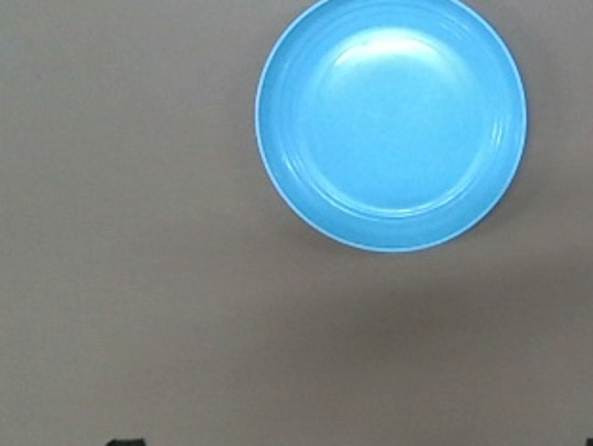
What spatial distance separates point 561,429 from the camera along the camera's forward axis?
582 millimetres

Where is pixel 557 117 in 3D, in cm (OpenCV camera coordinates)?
(19.5, -7.9, 52.9)

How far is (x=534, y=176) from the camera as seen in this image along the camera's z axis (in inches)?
21.34

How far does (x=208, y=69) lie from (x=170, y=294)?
180 millimetres

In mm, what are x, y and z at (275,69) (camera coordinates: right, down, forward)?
(-14, -111, 536)

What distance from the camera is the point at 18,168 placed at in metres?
0.609

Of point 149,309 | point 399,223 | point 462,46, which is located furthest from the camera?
point 149,309

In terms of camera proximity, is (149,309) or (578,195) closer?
(578,195)

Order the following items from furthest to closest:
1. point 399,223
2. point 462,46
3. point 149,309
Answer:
point 149,309 → point 399,223 → point 462,46

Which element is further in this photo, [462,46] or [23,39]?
[23,39]

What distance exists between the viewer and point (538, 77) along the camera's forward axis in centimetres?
52.5

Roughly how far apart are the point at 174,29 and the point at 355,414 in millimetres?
333

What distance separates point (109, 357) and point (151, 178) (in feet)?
0.501

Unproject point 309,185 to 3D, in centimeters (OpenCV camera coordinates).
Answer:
(1.1, -2.8, 55.9)

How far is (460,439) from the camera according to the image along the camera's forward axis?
0.598m

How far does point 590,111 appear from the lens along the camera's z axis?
20.64 inches

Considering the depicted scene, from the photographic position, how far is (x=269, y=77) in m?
0.537

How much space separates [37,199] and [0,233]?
0.138ft

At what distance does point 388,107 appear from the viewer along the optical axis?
54.4cm

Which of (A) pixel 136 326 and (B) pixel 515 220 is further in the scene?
(A) pixel 136 326

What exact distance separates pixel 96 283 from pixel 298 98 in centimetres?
22.2

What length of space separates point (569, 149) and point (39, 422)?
18.98 inches

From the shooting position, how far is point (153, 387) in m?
0.632
